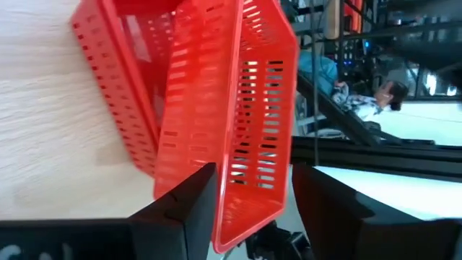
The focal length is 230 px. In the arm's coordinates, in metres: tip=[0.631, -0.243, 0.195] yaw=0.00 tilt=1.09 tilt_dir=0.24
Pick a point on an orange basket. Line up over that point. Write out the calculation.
Orange basket: pixel (227, 125)
Where the gripper would land: (180, 161)
Error right in the image ≈ 0.001 m
Error up in the image ≈ 0.021 m
Image right, in the arm's axes = (cos(yaw), sin(yaw)) = (cos(0.00), sin(0.00)) = (1.000, 0.000)
Image up, in the arm's axes = (-sin(yaw), cos(yaw)) = (0.000, 1.000)
Move = error right × image right + error up × image up = 0.001 × (1.000, 0.000) + 0.021 × (0.000, 1.000) = (0.001, 0.021) m
Target = tip + move = (0.631, -0.243) + (0.001, 0.021) = (0.632, -0.222) m
Length of the move = √(0.001² + 0.021²) = 0.021 m
Lined up already (within 0.02 m)? 0.021 ≥ 0.02, so no
